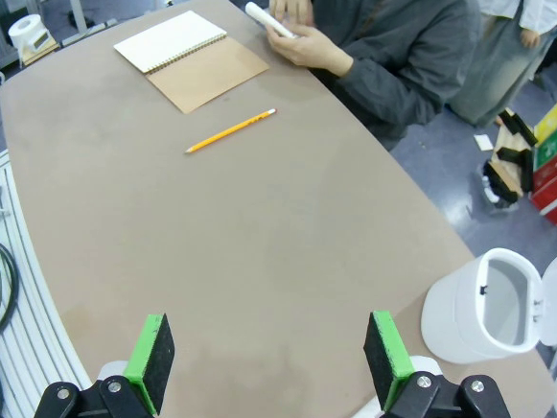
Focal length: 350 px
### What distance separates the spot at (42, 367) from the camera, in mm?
469

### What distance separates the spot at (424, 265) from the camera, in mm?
508

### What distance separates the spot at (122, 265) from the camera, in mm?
446

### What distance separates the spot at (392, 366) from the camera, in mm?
97

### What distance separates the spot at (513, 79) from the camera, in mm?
1526

